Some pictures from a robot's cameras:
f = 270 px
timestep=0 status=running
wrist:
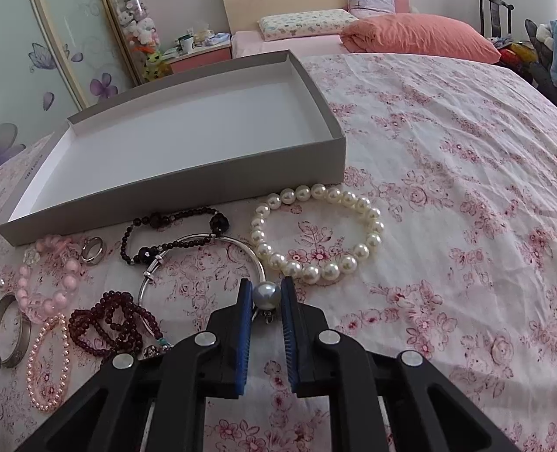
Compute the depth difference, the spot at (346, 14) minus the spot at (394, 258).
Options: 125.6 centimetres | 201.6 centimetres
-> 125.6 centimetres
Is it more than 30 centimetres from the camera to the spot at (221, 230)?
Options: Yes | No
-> No
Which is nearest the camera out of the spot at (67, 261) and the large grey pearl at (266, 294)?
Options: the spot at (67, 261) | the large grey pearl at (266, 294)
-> the large grey pearl at (266, 294)
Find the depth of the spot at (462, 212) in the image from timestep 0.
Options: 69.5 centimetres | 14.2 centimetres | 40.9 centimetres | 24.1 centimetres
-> 14.2 centimetres
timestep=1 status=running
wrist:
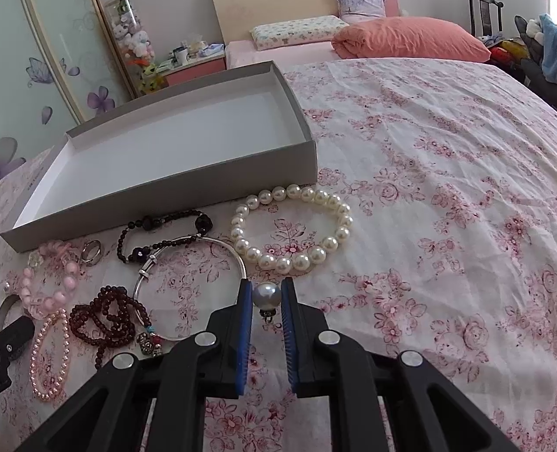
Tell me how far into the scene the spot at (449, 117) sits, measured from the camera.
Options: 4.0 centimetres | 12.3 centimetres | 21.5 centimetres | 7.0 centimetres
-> 21.5 centimetres
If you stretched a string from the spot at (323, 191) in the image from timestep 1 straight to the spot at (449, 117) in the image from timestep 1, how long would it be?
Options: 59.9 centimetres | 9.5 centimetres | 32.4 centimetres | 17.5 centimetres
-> 17.5 centimetres
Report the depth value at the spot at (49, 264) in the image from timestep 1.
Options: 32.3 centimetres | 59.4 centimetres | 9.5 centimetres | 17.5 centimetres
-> 17.5 centimetres
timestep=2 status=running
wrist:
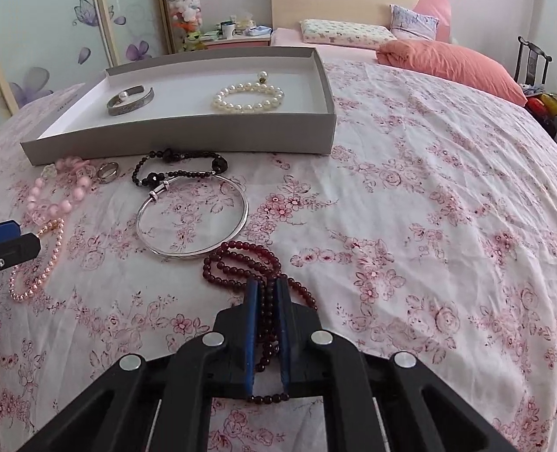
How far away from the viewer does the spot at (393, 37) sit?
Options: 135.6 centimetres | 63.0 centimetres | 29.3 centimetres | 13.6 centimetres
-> 135.6 centimetres
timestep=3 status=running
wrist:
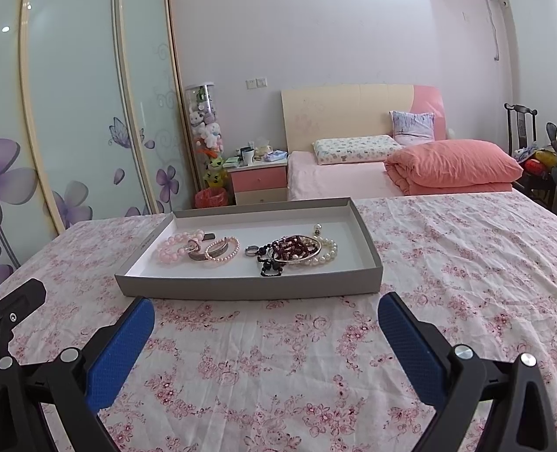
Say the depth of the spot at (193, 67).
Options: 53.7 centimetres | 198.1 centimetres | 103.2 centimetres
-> 198.1 centimetres
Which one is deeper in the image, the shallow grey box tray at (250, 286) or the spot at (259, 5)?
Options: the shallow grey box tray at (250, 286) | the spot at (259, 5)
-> the spot at (259, 5)
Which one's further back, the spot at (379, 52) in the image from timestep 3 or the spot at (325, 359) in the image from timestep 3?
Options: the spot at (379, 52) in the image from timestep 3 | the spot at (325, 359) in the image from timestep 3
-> the spot at (379, 52) in the image from timestep 3
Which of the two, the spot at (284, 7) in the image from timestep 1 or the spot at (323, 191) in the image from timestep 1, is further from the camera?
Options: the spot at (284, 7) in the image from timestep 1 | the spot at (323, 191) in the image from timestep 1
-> the spot at (284, 7) in the image from timestep 1
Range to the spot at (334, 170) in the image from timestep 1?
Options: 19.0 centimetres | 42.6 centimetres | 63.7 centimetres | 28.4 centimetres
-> 19.0 centimetres
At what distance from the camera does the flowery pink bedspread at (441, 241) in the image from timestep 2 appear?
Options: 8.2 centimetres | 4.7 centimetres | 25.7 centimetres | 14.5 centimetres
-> 14.5 centimetres
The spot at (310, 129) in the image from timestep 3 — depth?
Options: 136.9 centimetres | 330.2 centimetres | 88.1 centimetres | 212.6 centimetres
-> 212.6 centimetres
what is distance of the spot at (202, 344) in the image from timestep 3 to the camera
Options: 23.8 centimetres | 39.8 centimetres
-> 23.8 centimetres
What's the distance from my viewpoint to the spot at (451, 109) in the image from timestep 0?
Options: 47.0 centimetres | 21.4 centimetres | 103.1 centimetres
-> 21.4 centimetres
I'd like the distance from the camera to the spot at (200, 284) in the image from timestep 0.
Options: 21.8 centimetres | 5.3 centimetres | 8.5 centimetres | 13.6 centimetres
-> 13.6 centimetres
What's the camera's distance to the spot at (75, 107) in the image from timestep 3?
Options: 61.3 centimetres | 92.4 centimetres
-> 92.4 centimetres
